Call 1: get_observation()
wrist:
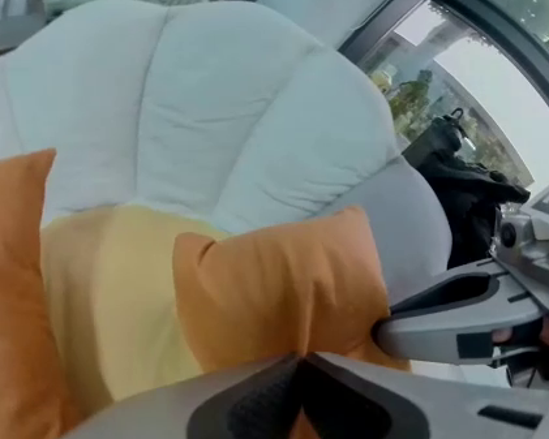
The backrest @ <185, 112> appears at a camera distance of 0.28 m.
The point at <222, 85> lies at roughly 0.27 m from the camera.
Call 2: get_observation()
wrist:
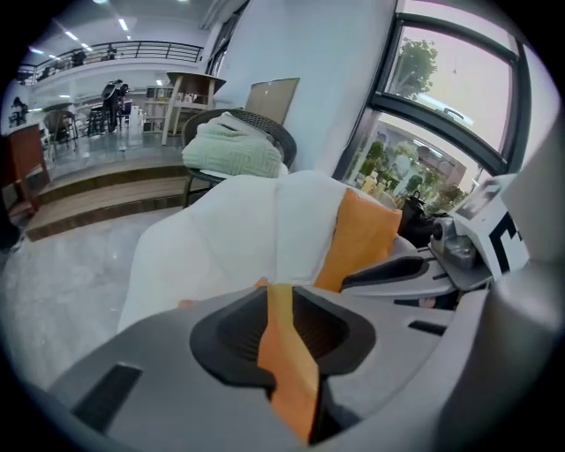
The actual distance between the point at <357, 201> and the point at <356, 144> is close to 0.70 m.
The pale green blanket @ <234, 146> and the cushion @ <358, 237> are 0.48 m apart.
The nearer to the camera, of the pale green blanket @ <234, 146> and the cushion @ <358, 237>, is the cushion.
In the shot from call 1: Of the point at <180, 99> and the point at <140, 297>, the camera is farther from the point at <180, 99>.
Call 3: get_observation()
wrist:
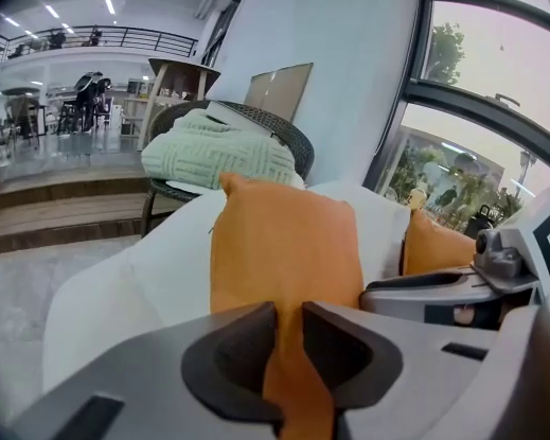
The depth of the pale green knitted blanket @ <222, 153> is 0.31 m.
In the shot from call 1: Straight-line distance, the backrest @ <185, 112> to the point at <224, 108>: 0.06 m.
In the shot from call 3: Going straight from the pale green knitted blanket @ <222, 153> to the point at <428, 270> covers 0.40 m.
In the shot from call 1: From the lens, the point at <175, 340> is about 0.18 m away.
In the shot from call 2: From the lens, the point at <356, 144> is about 0.73 m away.
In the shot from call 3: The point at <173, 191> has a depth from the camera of 0.31 m.
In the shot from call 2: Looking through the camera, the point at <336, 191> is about 0.42 m away.
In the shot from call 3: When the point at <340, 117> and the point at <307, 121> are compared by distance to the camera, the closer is the point at <340, 117>.
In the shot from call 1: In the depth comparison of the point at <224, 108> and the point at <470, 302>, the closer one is the point at <470, 302>.
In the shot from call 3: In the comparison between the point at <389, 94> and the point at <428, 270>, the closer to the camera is the point at <428, 270>.
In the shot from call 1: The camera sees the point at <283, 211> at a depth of 0.32 m.
